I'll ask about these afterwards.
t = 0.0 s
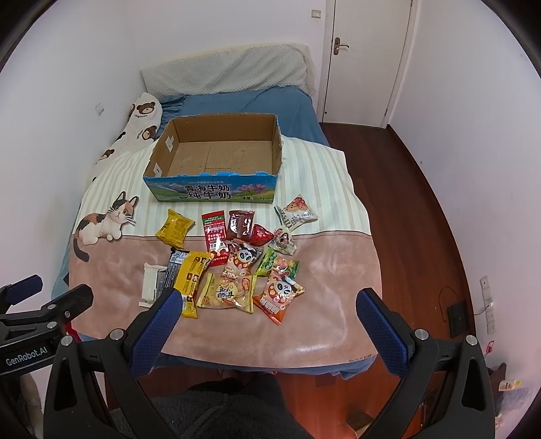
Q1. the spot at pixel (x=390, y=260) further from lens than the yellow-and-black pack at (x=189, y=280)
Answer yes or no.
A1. yes

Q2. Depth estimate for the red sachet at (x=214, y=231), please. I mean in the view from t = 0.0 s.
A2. 53.4 centimeters or so.

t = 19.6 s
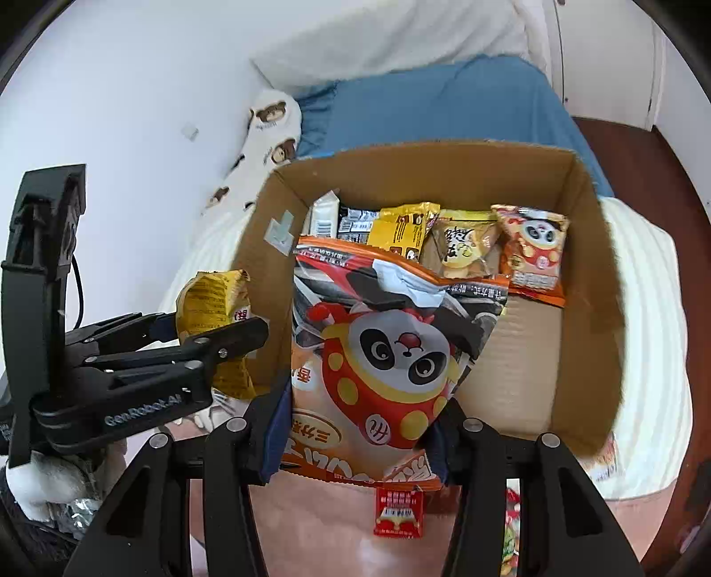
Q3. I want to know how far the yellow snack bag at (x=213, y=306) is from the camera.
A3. It's roughly 16.8 centimeters from the lens.

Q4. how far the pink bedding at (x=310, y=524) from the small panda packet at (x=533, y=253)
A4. The distance is about 41.5 centimeters.

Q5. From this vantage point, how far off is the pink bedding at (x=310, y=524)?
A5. Roughly 27.0 centimeters.

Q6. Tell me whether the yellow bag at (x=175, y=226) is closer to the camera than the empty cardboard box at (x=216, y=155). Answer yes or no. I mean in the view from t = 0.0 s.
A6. yes

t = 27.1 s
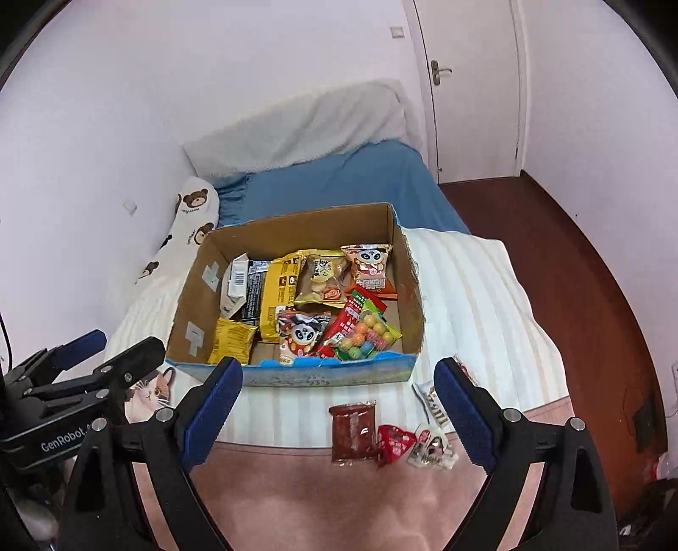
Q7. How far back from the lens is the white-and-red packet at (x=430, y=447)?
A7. The camera is 27.0 centimeters from the white-and-red packet at (x=430, y=447).

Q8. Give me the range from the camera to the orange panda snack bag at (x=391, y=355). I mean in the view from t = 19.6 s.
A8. Somewhere near 7.9 centimeters.

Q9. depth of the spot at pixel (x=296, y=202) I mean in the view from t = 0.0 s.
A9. About 56.5 centimeters.

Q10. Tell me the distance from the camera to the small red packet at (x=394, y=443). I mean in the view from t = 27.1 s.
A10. Somewhere near 28.3 centimeters.

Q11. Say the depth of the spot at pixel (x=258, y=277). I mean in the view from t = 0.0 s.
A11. 48.6 centimeters, roughly.

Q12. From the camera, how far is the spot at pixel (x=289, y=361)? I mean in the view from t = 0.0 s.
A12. Roughly 36.4 centimeters from the viewpoint.

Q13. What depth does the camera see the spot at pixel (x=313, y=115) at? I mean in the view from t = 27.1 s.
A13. 137.4 centimeters, roughly.

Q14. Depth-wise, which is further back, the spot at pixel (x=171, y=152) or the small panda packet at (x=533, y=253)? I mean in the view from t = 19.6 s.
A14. The spot at pixel (x=171, y=152) is more distant.

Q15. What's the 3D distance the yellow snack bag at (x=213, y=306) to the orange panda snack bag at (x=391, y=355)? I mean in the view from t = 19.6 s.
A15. Around 13.9 centimeters.

